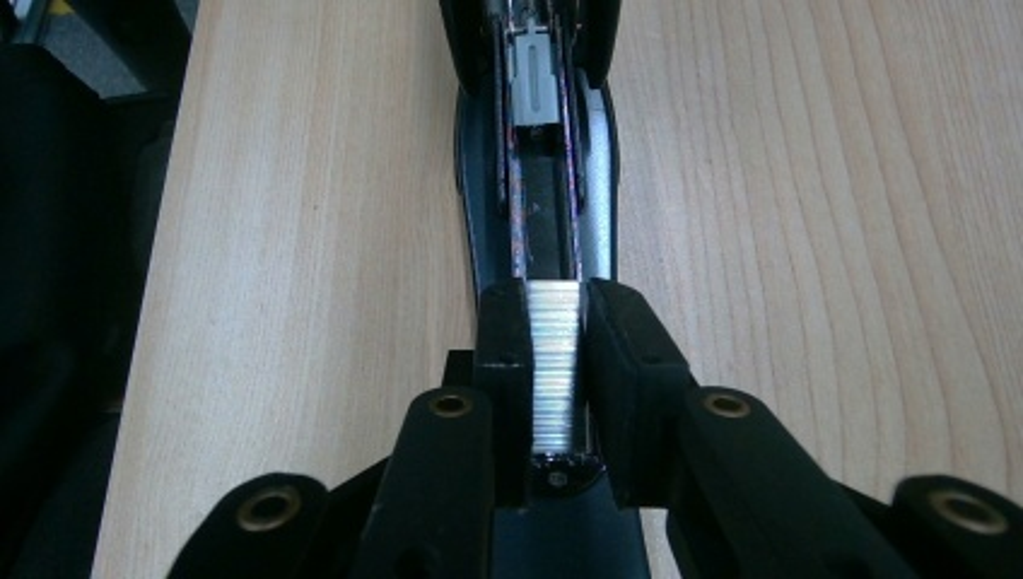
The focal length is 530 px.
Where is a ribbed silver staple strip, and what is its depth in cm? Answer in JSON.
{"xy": [551, 295], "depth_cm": 10.6}
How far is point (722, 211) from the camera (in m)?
0.172
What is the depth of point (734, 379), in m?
0.156
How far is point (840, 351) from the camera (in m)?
0.156
